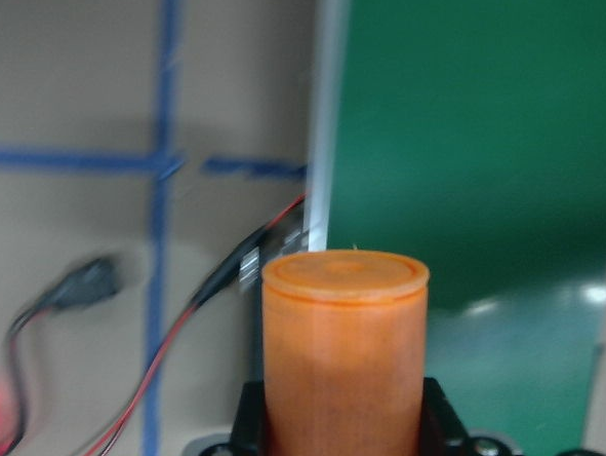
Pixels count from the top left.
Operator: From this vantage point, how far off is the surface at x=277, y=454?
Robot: 0.134 meters
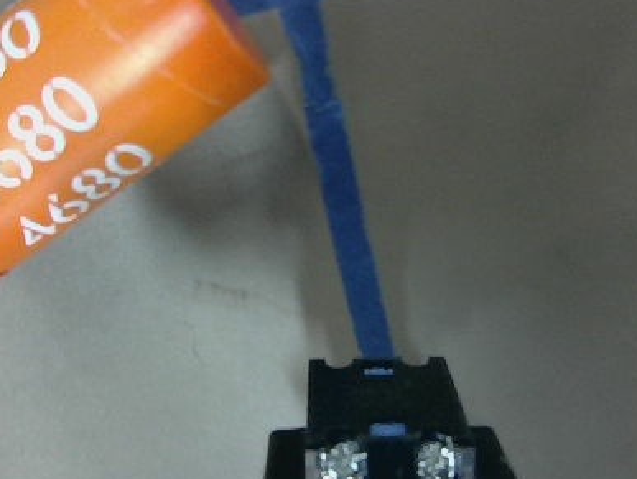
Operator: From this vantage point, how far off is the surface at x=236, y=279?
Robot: 0.215 meters
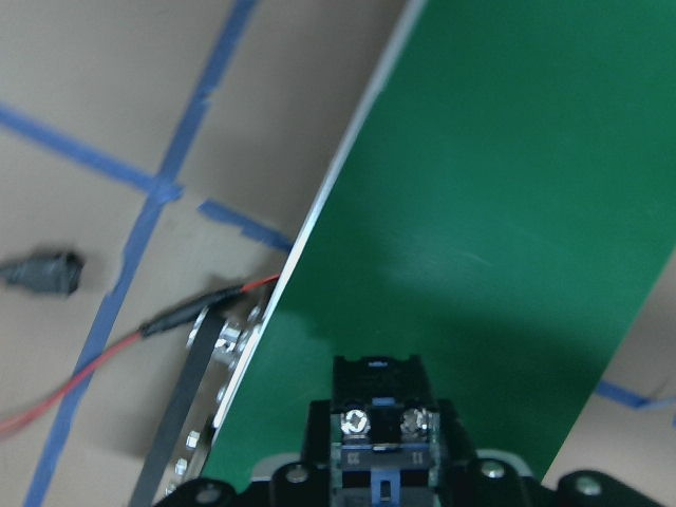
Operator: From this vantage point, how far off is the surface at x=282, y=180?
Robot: 0.261 meters
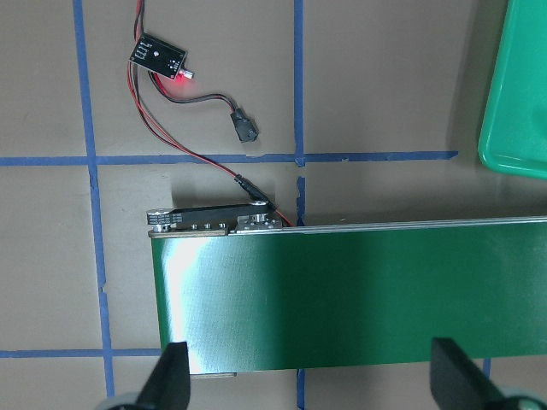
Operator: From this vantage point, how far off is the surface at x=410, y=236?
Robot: 0.401 meters
